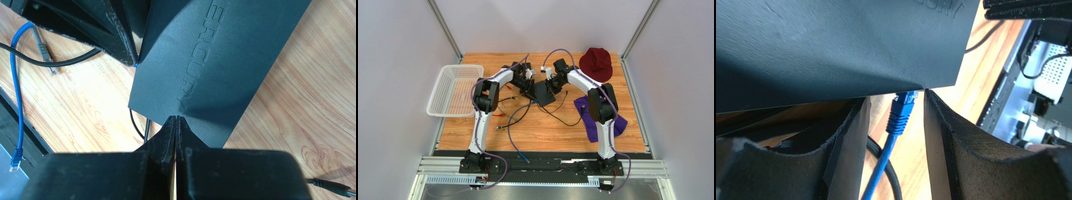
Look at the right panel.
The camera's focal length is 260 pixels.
[INFO] the switch seen at (818, 20) lateral offset: Left by 0.023 meters.
[INFO] the plug seen at (900, 111) lateral offset: Right by 0.003 meters.
